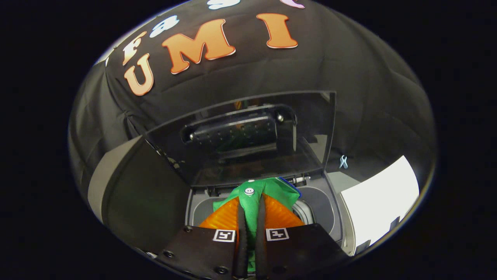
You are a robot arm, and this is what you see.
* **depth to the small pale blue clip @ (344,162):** 0.894 m
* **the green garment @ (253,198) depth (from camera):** 0.118 m
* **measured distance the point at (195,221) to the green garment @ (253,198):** 0.274 m
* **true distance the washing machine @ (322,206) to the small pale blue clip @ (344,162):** 0.914 m
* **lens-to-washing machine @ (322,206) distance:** 0.251 m
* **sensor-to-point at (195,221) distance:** 0.247 m
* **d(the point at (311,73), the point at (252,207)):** 0.752 m
